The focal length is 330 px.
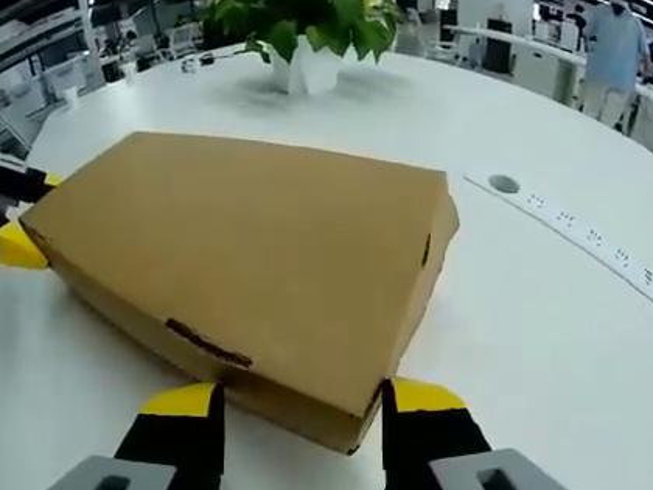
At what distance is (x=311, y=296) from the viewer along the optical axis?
0.394 ft

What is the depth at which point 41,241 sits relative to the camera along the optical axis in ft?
0.54

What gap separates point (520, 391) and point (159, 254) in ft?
0.74

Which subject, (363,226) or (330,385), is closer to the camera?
(330,385)

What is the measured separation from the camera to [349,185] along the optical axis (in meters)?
0.17

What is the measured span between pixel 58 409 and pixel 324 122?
502mm

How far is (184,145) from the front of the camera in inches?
9.08

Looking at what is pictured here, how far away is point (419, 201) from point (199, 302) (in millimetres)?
114

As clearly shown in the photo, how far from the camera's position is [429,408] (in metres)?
0.08

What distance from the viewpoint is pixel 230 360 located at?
0.10 m

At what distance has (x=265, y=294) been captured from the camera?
0.397 feet

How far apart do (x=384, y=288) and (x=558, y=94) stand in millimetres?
3205

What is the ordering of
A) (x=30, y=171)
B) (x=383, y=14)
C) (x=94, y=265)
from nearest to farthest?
(x=94, y=265)
(x=30, y=171)
(x=383, y=14)

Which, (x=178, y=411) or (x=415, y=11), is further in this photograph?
(x=415, y=11)

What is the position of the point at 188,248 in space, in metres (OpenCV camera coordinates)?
(-0.063, 0.002, 0.142)

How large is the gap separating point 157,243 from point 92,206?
85mm

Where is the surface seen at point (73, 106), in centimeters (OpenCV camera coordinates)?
(-102.2, -57.1, 95.6)

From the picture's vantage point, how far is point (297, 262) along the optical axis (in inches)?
5.26

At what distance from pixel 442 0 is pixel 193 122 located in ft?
19.28

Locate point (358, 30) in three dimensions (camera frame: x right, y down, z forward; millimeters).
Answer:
(64, -377, 488)

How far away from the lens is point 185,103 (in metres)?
0.66

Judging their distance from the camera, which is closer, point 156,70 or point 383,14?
point 383,14

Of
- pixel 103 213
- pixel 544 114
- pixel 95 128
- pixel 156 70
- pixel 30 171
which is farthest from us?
pixel 156 70
